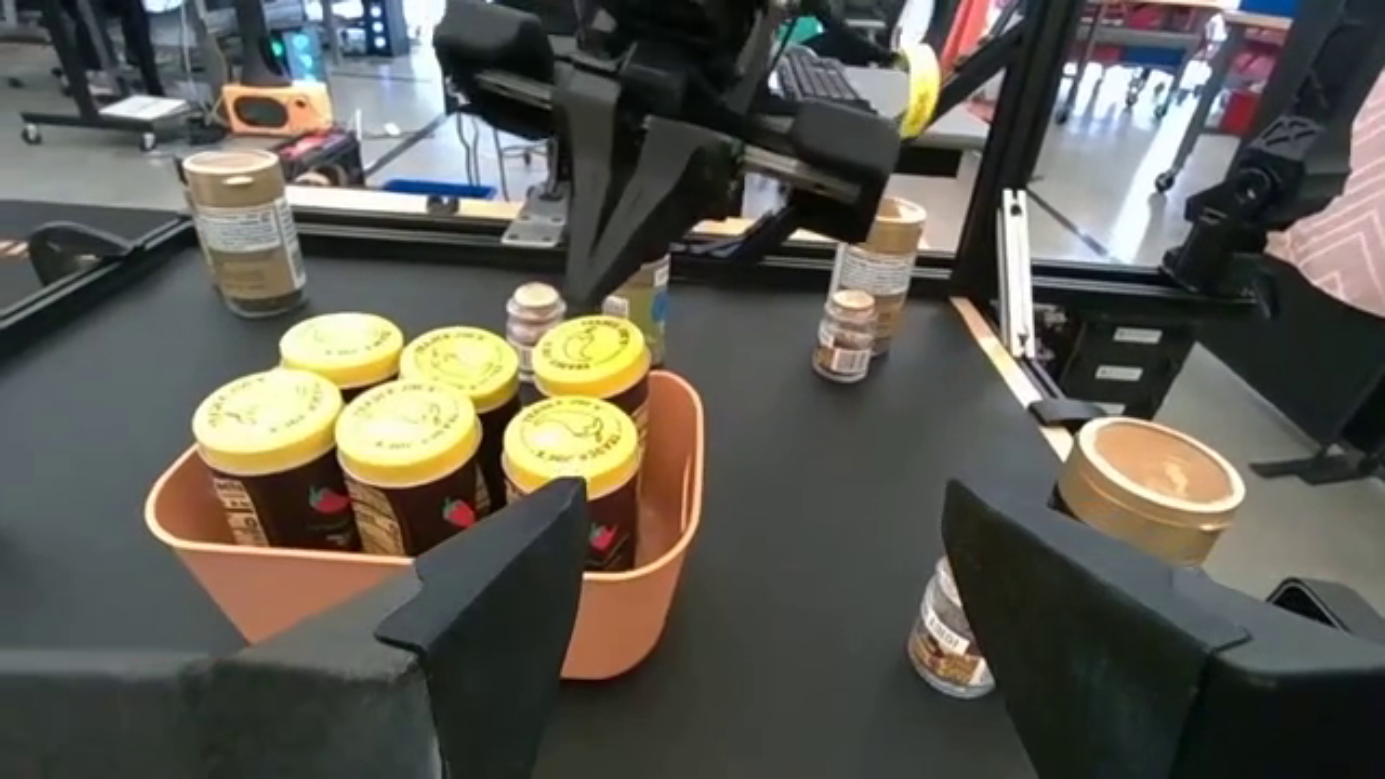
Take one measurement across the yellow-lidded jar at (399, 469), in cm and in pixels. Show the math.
Actual span ≈ 4.6 cm
Edges: (346, 484), (477, 448)
Apparent span = √((477 − 346)² + (484 − 448)²) = 136 px
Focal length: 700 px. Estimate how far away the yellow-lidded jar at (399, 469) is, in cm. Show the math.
Depth = focal length × actual span / apparent span = 700 × 4.6 / 136 = 23.7 cm
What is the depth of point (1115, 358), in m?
0.688
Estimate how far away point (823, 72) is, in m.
1.115
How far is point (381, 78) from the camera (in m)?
4.649
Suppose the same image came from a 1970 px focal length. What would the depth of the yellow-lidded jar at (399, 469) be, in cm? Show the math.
Depth = focal length × actual span / apparent span = 1970 × 4.6 / 136 = 66.6 cm
